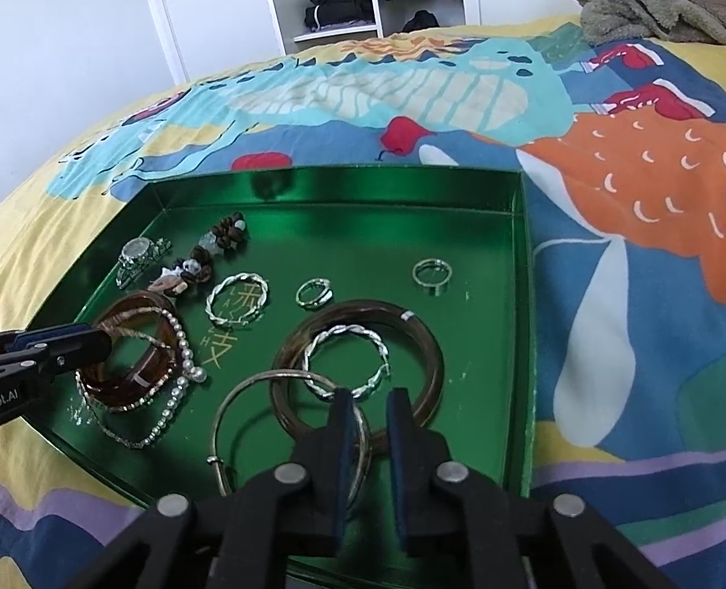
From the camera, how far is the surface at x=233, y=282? 0.226 m
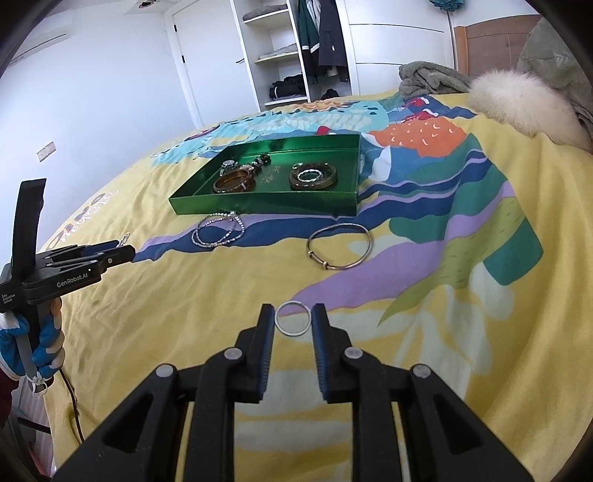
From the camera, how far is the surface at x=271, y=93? 1.523 m
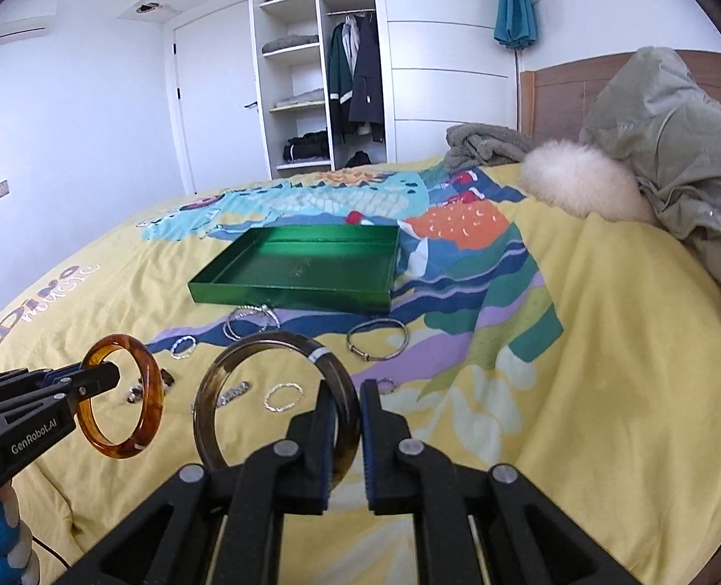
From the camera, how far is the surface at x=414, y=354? 0.312 m
